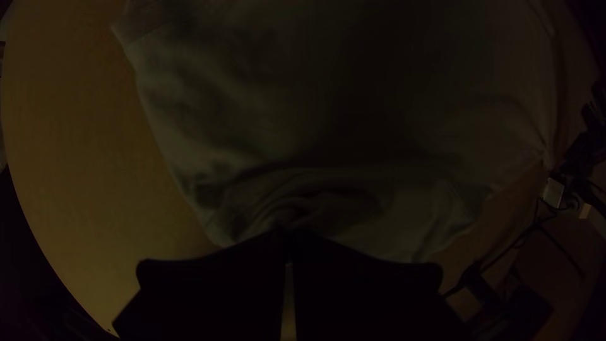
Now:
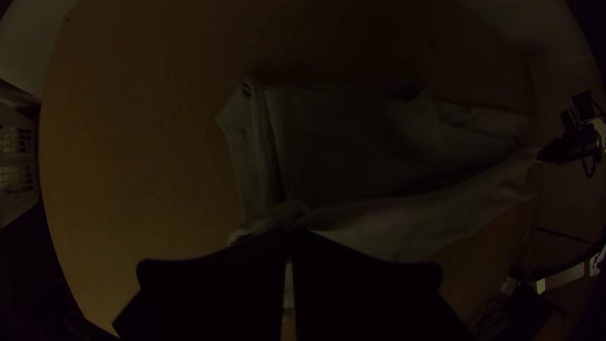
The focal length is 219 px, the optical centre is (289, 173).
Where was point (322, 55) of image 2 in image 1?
out of view
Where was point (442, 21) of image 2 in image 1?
out of view
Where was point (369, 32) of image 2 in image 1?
out of view
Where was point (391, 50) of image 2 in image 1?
out of view
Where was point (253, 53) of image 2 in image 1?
out of view
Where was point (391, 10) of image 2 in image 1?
out of view
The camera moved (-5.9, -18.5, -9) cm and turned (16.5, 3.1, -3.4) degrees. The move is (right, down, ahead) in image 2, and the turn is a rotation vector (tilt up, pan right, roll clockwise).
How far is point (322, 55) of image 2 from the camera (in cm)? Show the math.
Same point in image 1: out of view, so can't triangulate
Estimated depth ~ 20.4 cm
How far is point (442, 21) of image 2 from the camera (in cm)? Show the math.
Same point in image 1: out of view, so can't triangulate
Estimated depth ~ 23.7 cm
